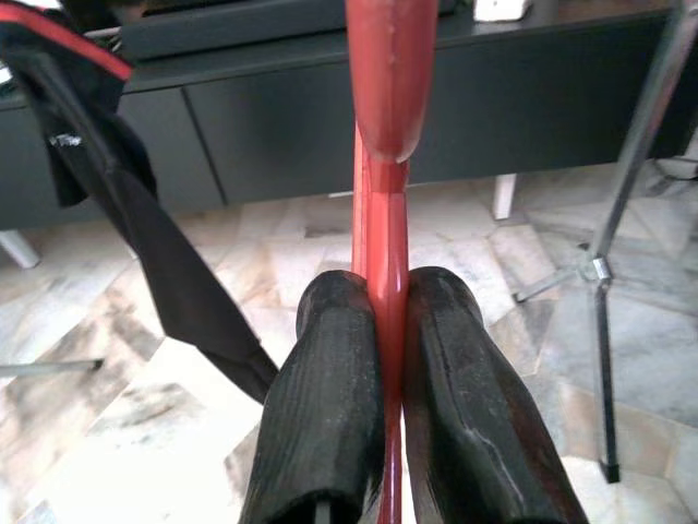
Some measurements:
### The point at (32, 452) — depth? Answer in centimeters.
The camera is 95.2 cm from the point at (32, 452).

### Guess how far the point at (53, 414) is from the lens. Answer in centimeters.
It's 101.3 cm away.

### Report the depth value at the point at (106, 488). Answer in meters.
Looks like 0.874 m.

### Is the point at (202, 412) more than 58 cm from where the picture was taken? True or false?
True

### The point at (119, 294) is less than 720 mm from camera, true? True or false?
False

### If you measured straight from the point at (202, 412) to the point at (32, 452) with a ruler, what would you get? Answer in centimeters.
About 36.8 cm apart.

